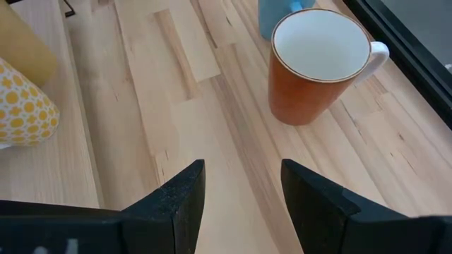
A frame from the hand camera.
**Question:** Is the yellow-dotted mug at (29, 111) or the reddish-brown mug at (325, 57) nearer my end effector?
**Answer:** The reddish-brown mug.

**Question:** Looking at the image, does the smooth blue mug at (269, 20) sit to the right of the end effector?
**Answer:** Yes.

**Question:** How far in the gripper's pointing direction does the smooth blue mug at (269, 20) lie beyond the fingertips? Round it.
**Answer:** 11 inches.

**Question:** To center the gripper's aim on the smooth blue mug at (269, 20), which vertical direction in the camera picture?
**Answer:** Up.

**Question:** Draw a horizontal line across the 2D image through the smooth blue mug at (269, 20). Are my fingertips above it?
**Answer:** No.

